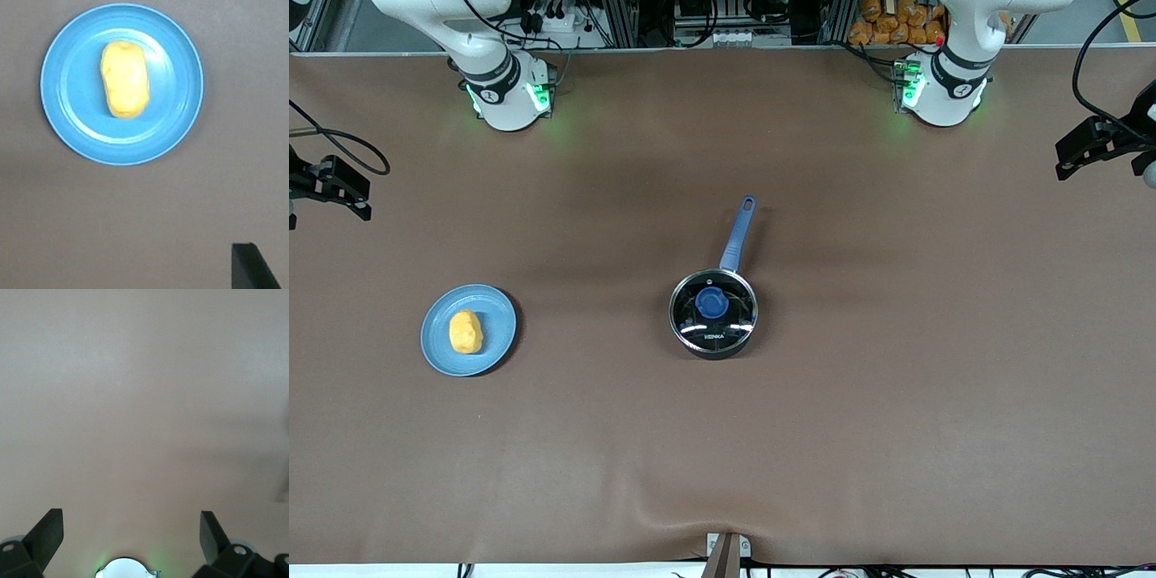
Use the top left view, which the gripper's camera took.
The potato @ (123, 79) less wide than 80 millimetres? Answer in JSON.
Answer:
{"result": true}
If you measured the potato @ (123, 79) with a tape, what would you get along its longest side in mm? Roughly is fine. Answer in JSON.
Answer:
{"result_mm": 91}
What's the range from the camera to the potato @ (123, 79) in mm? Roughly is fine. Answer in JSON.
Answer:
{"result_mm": 540}
